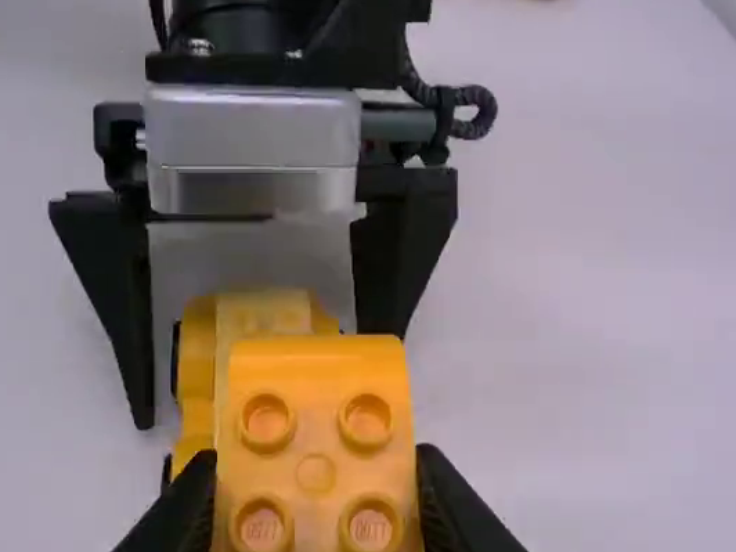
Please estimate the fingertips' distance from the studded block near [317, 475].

0.7 centimeters.

